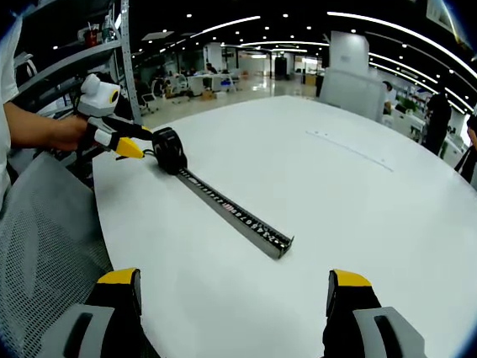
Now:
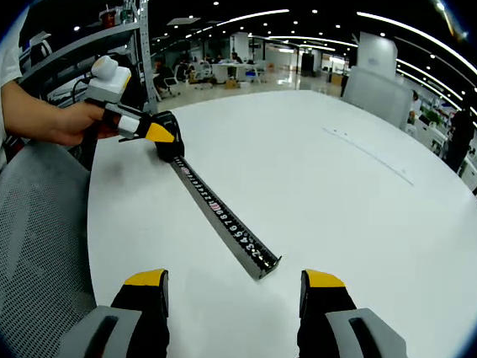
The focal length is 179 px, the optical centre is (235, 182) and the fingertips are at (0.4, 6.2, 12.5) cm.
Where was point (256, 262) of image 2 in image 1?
[274, 245]
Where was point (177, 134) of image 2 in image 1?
[180, 148]
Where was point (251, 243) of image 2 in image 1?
[266, 231]
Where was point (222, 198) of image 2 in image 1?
[232, 199]
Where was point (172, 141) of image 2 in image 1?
[177, 155]
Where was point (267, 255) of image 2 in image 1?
[281, 238]
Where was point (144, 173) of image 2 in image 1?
[151, 185]
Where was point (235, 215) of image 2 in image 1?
[247, 211]
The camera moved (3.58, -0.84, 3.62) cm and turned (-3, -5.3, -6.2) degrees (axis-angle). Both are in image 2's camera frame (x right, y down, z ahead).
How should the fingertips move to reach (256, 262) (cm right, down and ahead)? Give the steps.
In image 1: (274, 245)
Lens distortion: small
With the camera's turn undone = (274, 245) rotated by (3, 5.3, 6.2) degrees = (284, 241)
Parallax in x = 284 - 256 = 28 px
Pixels from centre = 284 - 235 = 49 px
Depth = (focal length × move right - pixels from centre × move ahead) / parallax = (179 × 3.58 - 49 × 3.62) / 28 = (640.82 - 177.38) / 28 = 463.44 / 28 = 16.6 cm
Right of the camera ≈ 2.0 cm
Down from the camera ≈ 8.0 cm
Offset = (right, down, depth) - fingertips = (2.0, 8.0, 16.6) - (0.4, 6.2, 12.5) = (1.6, 1.8, 4.1) cm
Between the fingers? no
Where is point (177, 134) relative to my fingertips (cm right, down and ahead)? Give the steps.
In image 1: (180, 148)
Lens distortion: small
With the camera's turn undone = (180, 148) rotated by (3, 5.3, 6.2) degrees = (202, 134)
Parallax in x = 202 - 177 = 25 px
Pixels from centre = 202 - 235 = -33 px
Depth = (focal length × move right - pixels from centre × move ahead) / parallax = (179 × 3.58 - (-33) × 3.62) / 25 = (640.82 - (-119.46)) / 25 = 760.28 / 25 = 30.4 cm
Right of the camera ≈ -10.5 cm
Down from the camera ≈ -8.7 cm
Offset = (right, down, depth) - fingertips = (-10.5, -8.7, 30.4) - (0.4, 6.2, 12.5) = (-10.9, -14.9, 17.9) cm
Between the fingers? no
